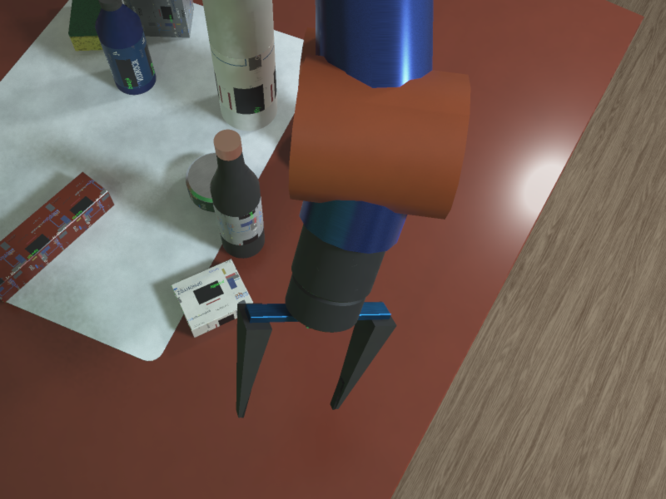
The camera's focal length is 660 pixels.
How far would I have to move to get from the spot at x=305, y=48 to the box at x=211, y=297 in a straight line?
0.334 m.
Estimate depth: the box at x=211, y=297.
0.858 m.
For my depth test, please say which of the spot at x=351, y=125 and the bottle at x=125, y=47 is the farther object.
The bottle at x=125, y=47.
Given the spot at x=235, y=22 and the spot at x=570, y=94, return the one farther from the camera.
The spot at x=570, y=94.
Need depth of the spot at x=277, y=23 from the camera.
1.121 m.
Between the bottle at x=125, y=47 and the spot at x=235, y=22, what's the distance?
0.219 m.
For this image, determine the depth of the spot at x=28, y=356.
0.842 m.
